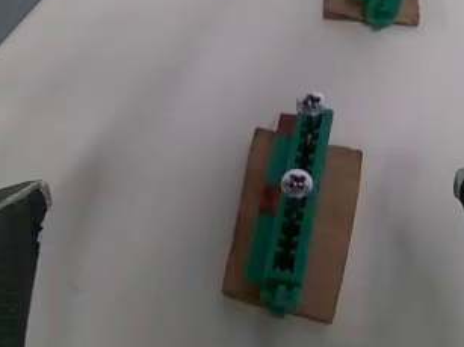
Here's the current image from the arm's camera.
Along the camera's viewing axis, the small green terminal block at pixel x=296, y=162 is 13.1 centimetres out.
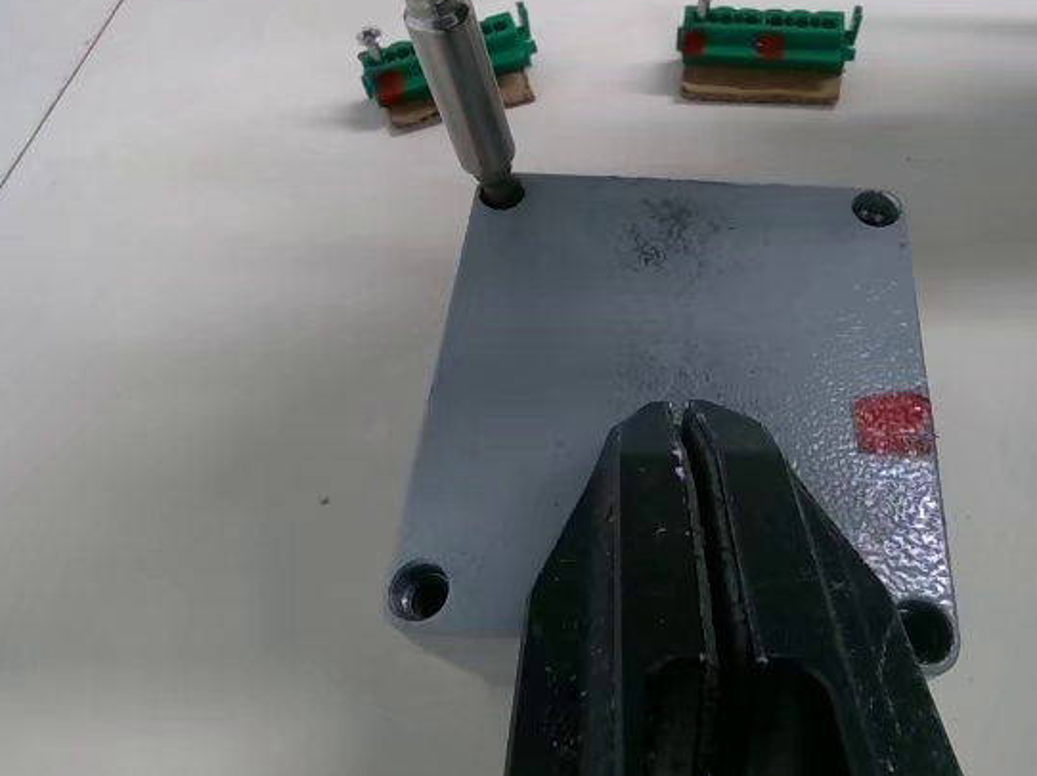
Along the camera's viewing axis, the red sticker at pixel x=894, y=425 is 10.3 centimetres out.
